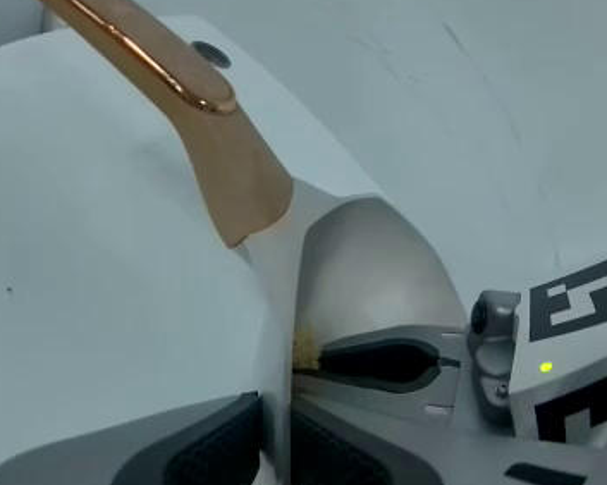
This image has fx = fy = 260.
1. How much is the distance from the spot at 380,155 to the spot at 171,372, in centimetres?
About 69.5 cm.
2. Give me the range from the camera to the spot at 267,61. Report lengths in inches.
About 23.2 in.
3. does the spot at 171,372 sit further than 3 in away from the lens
Yes.
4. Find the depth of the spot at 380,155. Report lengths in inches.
About 26.9 in.
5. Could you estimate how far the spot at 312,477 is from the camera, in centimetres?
About 7.3 cm.
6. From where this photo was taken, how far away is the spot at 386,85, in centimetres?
About 57.7 cm.
